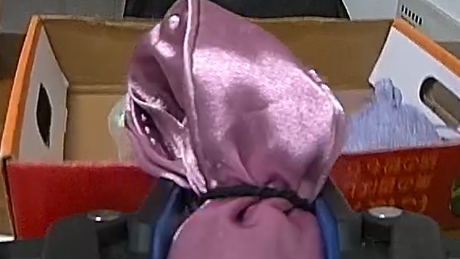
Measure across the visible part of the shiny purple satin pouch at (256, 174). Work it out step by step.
Physical size ≈ 4.0 cm
Opposite edges: (152, 174), (328, 174)
Size in the image = 328 - 152 = 176 px
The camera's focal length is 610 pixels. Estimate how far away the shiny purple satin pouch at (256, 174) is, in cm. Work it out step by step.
Distance = focal length × physical size / size in the image = 610 × 4.0 / 176 = 13.9 cm
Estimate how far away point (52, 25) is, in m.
0.485
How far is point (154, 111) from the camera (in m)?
0.141
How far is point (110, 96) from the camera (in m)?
0.509
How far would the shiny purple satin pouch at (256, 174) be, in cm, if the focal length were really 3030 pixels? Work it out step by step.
Distance = focal length × physical size / size in the image = 3030 × 4.0 / 176 = 68.9 cm
